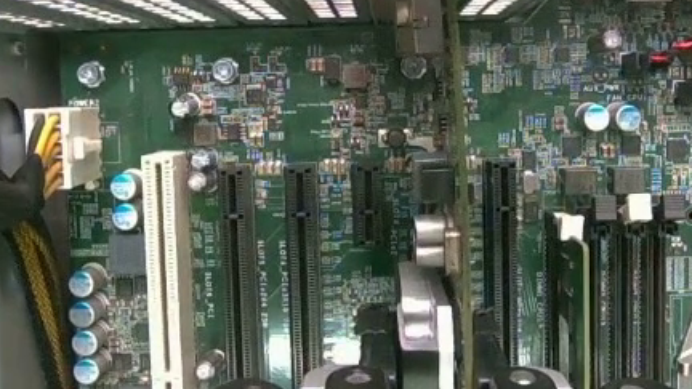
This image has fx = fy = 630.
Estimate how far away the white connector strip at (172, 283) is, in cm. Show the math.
Physical span: about 1.3 cm
Edges: (148, 285), (192, 283)
Apparent span = sqrt((192 - 148)^2 + (285 - 283)^2) = 44 px
Depth = focal length * physical span / apparent span = 630 * 1.3 / 44 = 18.6 cm
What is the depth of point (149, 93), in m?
0.197
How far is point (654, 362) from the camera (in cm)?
20.1
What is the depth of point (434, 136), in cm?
19.8
